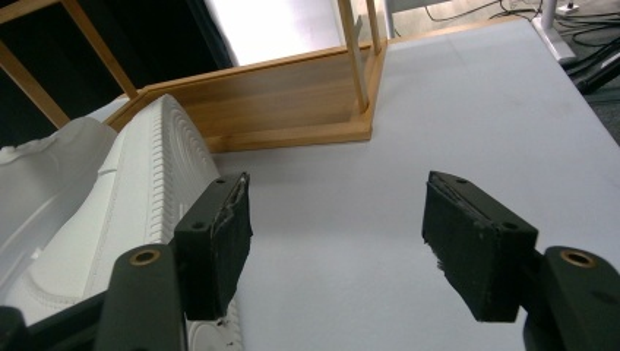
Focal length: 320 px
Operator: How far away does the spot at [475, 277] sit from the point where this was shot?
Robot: 7.3 cm.
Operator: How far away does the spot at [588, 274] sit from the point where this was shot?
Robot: 5.8 cm.
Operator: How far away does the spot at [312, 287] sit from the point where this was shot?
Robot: 20.5 cm.
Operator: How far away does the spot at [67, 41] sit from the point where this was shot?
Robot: 133.4 cm.
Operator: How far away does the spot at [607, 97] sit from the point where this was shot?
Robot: 121.6 cm.
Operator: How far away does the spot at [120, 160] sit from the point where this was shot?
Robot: 19.5 cm.
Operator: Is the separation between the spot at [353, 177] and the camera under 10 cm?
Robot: No.
